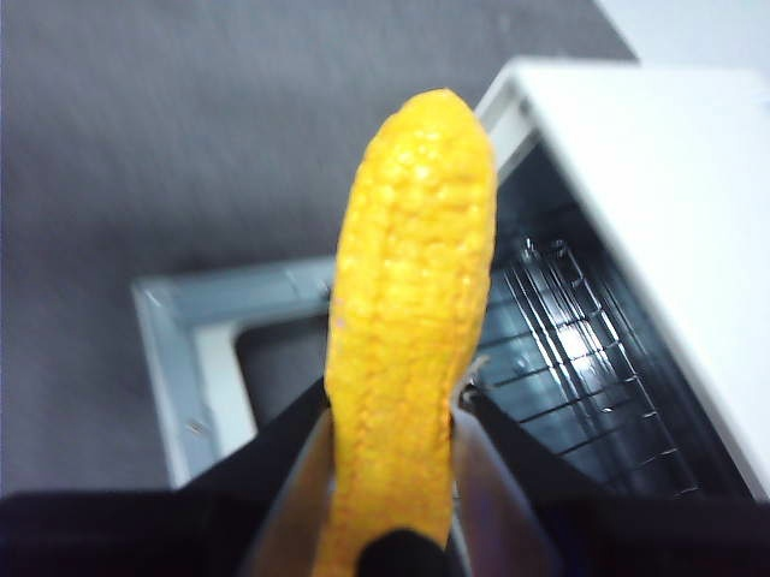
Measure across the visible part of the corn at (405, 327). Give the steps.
Physical size: about 9.3 cm
Edges: (381, 535), (434, 90)
Apparent size = sqrt((434 - 381)^2 + (535 - 90)^2) = 448 px
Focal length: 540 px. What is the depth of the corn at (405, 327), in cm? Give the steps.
Distance from the camera = focal length * physical size / apparent size = 540 * 9.3 / 448 = 11.2 cm
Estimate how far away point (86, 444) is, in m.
0.277
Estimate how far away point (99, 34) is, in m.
0.399
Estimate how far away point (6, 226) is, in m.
0.310
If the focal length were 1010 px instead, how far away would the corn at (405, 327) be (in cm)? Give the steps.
Distance from the camera = focal length * physical size / apparent size = 1010 * 9.3 / 448 = 21.0 cm
